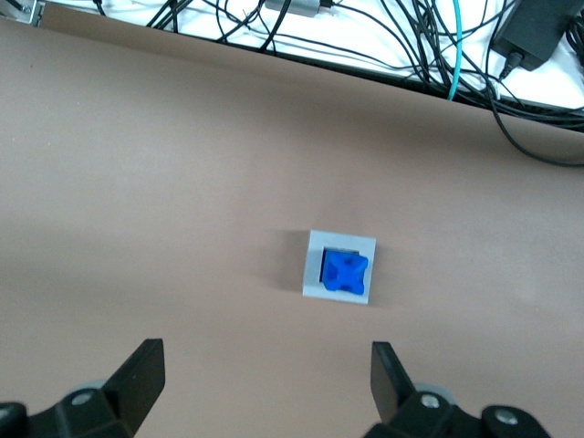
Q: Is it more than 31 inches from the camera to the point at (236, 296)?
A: No.
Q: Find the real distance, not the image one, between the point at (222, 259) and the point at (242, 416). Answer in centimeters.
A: ~24.9 centimeters
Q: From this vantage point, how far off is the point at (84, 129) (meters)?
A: Close to 0.563 meters.
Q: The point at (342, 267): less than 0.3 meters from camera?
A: No.
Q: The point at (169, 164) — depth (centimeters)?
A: That's 56.3 centimeters.
